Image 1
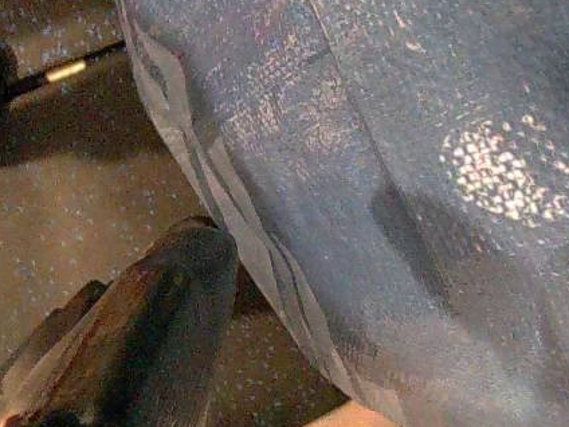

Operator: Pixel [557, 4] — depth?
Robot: approx. 0.087 m
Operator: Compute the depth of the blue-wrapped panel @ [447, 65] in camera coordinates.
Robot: approx. 0.110 m
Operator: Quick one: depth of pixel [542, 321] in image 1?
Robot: approx. 0.120 m
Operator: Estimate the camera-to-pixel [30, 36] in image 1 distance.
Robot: approx. 0.604 m
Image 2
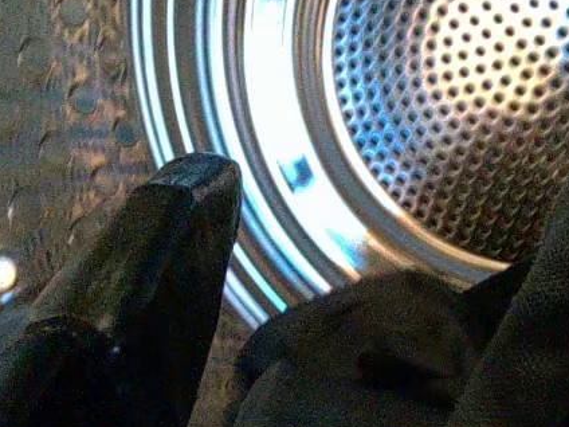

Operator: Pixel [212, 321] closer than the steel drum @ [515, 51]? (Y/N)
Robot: Y
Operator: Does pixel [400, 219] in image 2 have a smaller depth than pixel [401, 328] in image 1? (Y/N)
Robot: N
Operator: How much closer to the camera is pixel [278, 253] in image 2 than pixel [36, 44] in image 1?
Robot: 0.137 m
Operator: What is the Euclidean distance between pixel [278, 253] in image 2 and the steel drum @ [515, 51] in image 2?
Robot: approx. 0.251 m
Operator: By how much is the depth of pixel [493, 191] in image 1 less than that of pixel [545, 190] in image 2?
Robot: 0.293 m
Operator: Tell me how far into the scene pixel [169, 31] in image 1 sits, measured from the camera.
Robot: approx. 0.252 m
